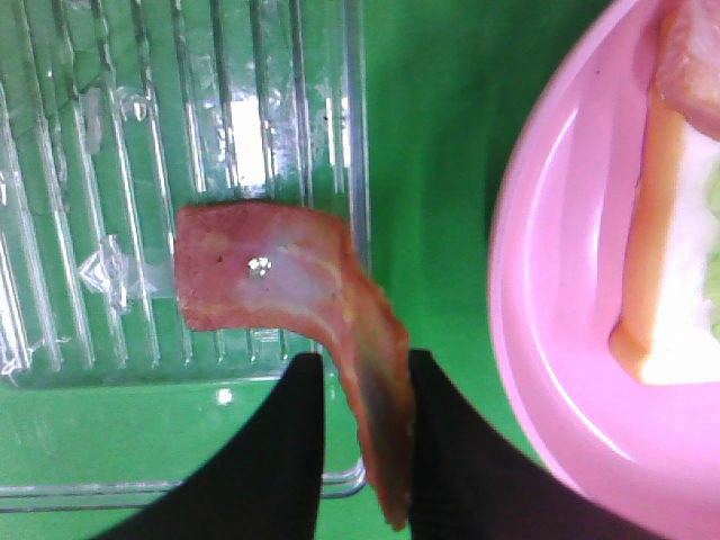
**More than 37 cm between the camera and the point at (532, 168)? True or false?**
False

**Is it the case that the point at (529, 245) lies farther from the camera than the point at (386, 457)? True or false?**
True

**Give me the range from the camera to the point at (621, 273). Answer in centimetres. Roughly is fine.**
18

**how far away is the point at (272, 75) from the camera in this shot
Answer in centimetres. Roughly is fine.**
16

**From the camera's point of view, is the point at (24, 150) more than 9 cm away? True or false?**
True

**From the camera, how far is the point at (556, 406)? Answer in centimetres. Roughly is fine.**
18

